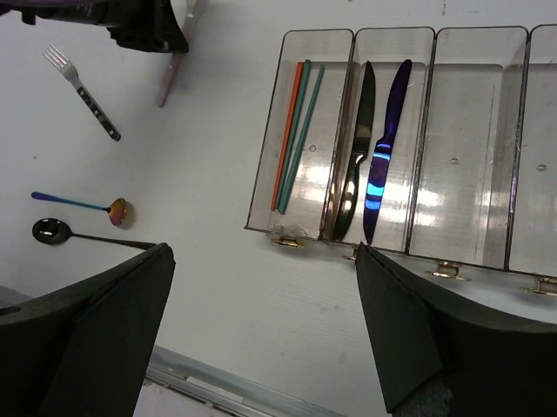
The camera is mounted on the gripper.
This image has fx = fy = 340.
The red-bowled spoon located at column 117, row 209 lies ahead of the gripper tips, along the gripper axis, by 8.3 inches.
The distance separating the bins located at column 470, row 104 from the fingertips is 13.1 inches.
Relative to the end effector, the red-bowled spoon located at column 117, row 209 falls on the left.
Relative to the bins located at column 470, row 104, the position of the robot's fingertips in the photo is lower.
